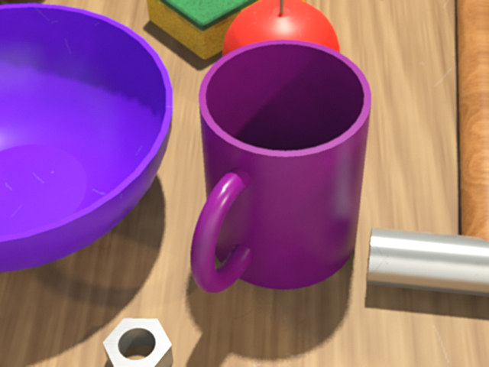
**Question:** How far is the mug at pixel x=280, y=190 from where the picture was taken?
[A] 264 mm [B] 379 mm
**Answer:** B

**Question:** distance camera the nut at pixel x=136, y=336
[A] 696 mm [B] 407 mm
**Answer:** B

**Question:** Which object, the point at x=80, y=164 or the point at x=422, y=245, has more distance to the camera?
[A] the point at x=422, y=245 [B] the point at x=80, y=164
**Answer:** B

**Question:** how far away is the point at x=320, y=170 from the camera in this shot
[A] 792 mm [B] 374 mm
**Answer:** B

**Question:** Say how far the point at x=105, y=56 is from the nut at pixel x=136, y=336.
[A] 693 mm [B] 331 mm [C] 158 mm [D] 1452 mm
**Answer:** C

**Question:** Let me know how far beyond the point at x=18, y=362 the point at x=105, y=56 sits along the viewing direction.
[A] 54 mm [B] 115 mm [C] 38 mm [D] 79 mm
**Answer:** D

